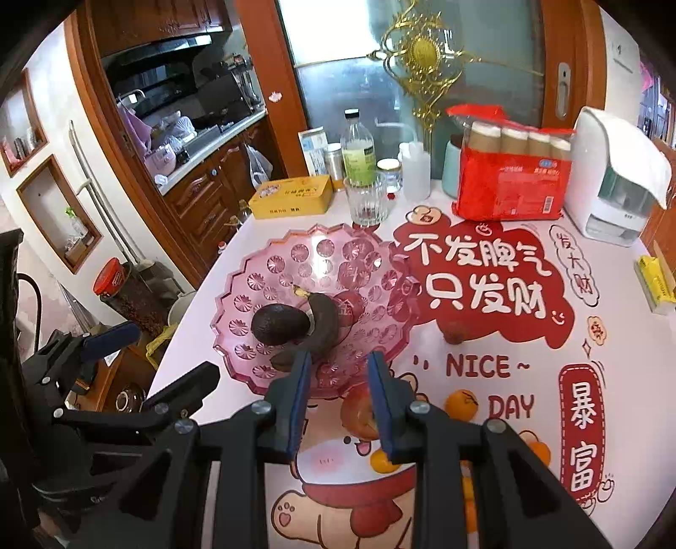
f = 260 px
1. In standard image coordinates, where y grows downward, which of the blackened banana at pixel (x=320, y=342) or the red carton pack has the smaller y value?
the red carton pack
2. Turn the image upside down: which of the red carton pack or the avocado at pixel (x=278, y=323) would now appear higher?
the avocado
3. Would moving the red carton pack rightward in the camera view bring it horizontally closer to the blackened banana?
no
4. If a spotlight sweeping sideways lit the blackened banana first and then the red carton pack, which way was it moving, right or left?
right
